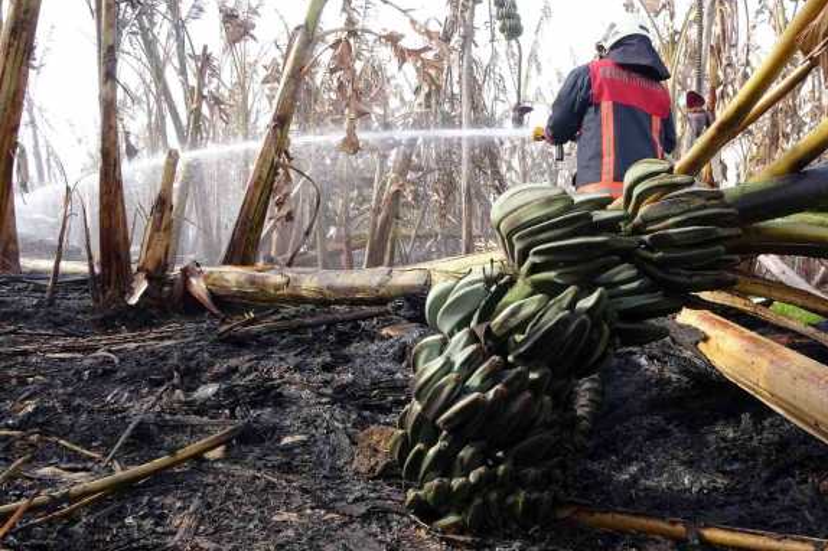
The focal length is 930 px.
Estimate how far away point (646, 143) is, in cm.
398.3
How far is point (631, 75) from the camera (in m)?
3.98
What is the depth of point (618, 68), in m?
3.94
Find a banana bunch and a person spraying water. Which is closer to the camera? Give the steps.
Banana bunch: pixel (547, 339), depth ≈ 194.7 cm
Person spraying water: pixel (613, 110), depth ≈ 392.7 cm
Comparison: 194.7 < 392.7
Answer: banana bunch
